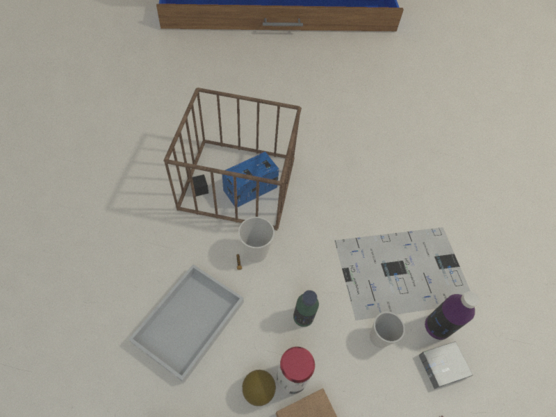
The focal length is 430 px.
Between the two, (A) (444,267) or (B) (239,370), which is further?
(A) (444,267)

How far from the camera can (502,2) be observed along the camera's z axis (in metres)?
1.733

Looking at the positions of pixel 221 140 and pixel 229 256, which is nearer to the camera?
pixel 229 256

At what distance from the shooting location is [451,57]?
59.83 inches

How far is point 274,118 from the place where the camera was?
1.306 metres

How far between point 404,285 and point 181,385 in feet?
1.827

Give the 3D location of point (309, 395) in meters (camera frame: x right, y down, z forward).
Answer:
(0.063, 0.372, 0.851)

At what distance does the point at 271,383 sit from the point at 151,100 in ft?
2.995

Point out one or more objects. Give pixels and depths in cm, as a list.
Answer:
- box (445,365): 90.3 cm
- cup (386,329): 95.7 cm
- bottle (306,308): 88.1 cm
- block (200,185): 110.9 cm

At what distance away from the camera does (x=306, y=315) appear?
89.3 centimetres

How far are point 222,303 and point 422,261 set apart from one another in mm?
504

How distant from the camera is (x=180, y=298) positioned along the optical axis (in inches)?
38.43

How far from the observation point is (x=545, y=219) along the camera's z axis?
1.159 meters

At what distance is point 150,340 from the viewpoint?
0.922m

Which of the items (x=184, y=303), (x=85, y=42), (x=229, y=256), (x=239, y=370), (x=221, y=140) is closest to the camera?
(x=239, y=370)

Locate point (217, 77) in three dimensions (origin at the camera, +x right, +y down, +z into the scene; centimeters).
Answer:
(-19.6, -42.7, 139.2)

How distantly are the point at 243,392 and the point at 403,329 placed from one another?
1.153ft

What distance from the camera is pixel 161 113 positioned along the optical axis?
4.233ft
